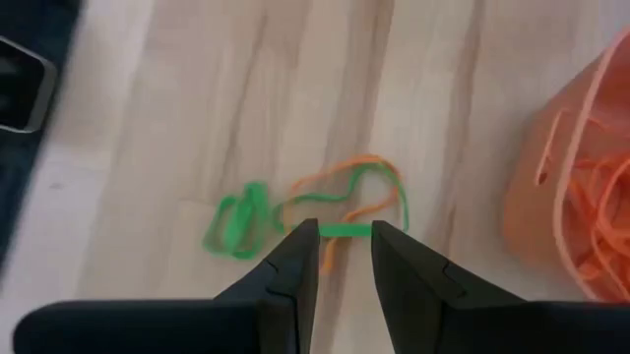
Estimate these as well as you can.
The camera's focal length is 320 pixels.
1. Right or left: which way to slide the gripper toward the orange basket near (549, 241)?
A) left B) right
B) right
